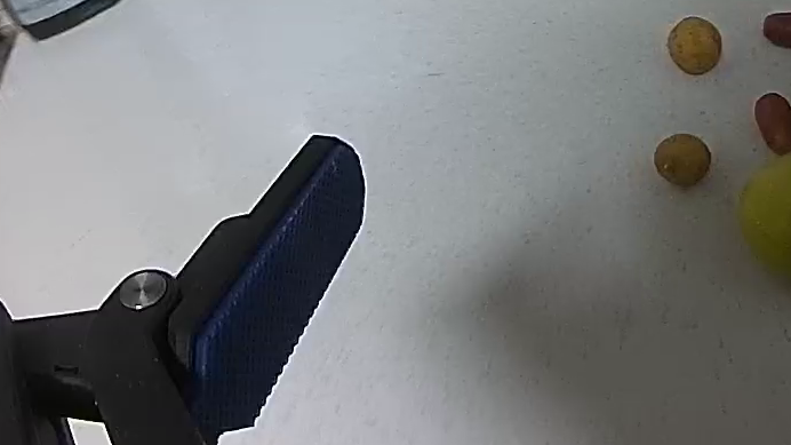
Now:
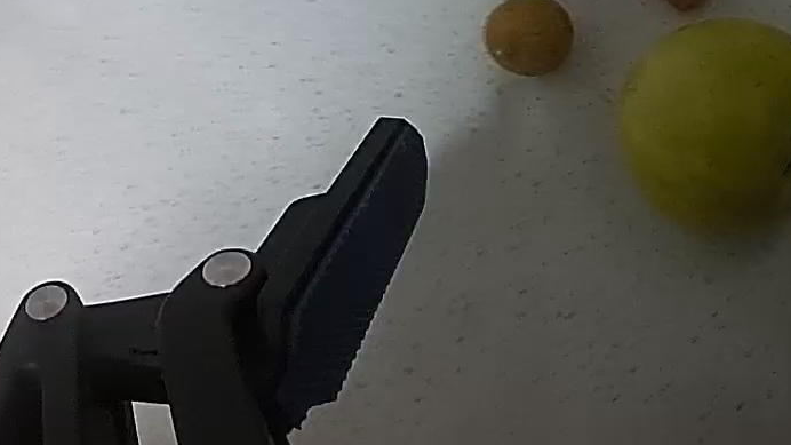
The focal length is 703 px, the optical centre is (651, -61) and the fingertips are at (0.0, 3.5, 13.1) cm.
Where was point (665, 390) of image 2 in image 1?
[751, 372]
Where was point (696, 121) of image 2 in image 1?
[784, 201]
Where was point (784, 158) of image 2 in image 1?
out of view
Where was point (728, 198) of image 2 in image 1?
out of view
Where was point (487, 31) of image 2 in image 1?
[656, 154]
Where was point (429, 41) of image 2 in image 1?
[609, 158]
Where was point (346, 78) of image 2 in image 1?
[549, 176]
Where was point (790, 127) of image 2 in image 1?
out of view
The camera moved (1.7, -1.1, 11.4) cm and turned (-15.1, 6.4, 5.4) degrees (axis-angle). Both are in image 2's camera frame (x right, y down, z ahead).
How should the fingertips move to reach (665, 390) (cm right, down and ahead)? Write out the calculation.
Same point in image 1: (751, 372)
Lens distortion: too large to triangulate
Estimated depth: about 13.4 cm
Right of the camera: about 0.3 cm
Down from the camera: about 10.1 cm
Offset = (right, down, depth) - fingertips = (0.3, 10.1, 13.4) - (0.0, 3.5, 13.1) = (0.3, 6.6, 0.3) cm
Between the fingers? no
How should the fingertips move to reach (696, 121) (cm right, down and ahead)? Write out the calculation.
Same point in image 1: (784, 201)
Lens distortion: too large to triangulate
Estimated depth: about 13.5 cm
Right of the camera = (x - centre x) * depth / focal length = (696 - 651) * 13.5 / 703 = 0.9 cm
Down from the camera = (y - centre y) * depth / focal length = (121 - (-61)) * 13.5 / 703 = 3.5 cm
Offset = (right, down, depth) - fingertips = (0.9, 3.5, 13.5) - (0.0, 3.5, 13.1) = (0.9, 0.0, 0.4) cm
Between the fingers? yes
